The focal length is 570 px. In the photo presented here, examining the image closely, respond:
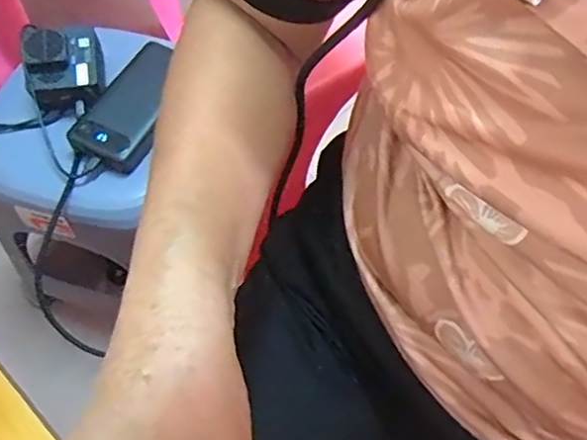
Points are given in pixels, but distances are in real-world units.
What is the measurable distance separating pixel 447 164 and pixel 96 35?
22.04 inches

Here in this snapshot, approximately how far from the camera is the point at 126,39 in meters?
0.69

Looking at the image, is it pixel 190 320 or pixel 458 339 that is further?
pixel 458 339

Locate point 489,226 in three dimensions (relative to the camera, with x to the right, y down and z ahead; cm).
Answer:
(8.5, 0.3, 24.2)

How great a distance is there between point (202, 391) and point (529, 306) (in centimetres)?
14.1

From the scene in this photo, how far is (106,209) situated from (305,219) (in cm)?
24.3

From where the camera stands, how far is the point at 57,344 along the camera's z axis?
2.753 feet

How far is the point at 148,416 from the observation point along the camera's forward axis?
0.17m

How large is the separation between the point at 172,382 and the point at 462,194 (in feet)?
0.48

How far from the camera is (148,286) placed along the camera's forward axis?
198mm

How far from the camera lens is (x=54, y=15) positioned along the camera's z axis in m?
1.24

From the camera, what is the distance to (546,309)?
0.759 ft

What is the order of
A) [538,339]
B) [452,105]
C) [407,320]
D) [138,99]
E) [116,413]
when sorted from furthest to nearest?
[138,99], [407,320], [538,339], [452,105], [116,413]

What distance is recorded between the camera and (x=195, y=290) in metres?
0.20

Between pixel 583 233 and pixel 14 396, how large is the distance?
27.1 centimetres

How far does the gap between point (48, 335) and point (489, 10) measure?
811mm

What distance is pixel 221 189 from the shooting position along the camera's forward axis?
0.25 metres

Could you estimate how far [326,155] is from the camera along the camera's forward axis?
1.478ft

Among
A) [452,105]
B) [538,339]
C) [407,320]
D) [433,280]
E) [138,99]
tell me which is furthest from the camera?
[138,99]

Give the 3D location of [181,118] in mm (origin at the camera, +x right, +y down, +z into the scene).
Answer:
(-53, -49, 275)

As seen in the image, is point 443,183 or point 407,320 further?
point 407,320

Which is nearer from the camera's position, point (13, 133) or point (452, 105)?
point (452, 105)

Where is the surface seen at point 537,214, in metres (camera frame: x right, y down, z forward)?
(0.091, -0.002, 0.207)
